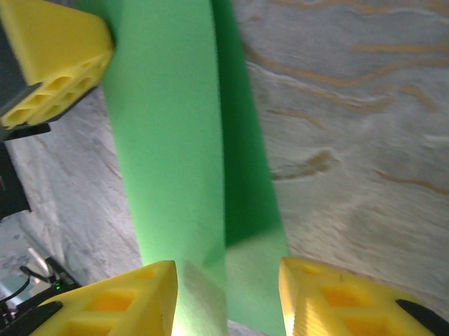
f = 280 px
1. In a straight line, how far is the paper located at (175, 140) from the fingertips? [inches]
2.4 inches
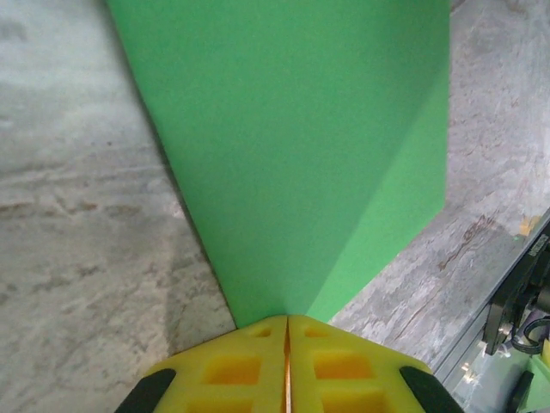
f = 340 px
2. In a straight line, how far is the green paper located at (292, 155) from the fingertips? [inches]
2.0 inches
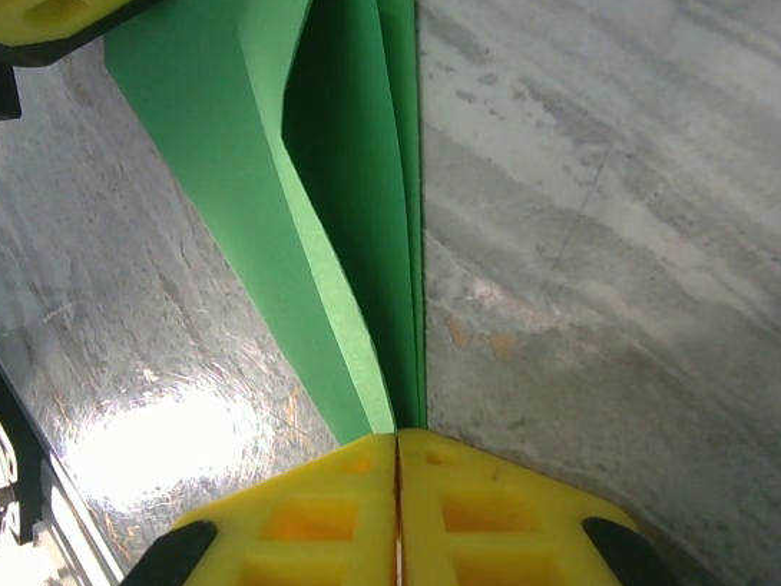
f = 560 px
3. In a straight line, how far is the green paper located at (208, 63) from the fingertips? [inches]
3.4 inches
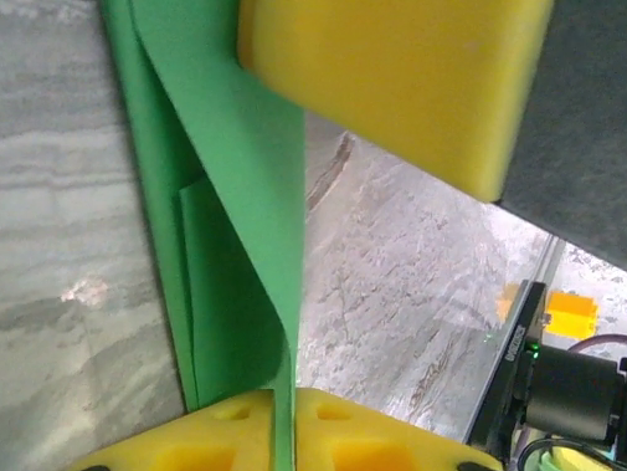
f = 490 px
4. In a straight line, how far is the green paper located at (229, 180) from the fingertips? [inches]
1.8 inches
